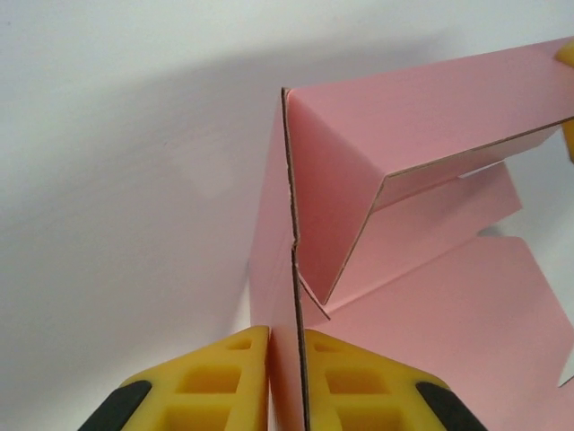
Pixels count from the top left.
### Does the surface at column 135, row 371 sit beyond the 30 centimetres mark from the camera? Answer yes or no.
no

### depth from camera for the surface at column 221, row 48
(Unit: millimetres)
It's 199 millimetres away.

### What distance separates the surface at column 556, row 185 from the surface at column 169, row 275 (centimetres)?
Somewhere around 32.4 centimetres.

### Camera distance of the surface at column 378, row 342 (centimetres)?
18.4 centimetres.

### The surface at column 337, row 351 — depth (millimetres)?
The surface at column 337, row 351 sits about 77 millimetres away.

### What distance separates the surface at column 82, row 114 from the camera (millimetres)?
158 millimetres, roughly.

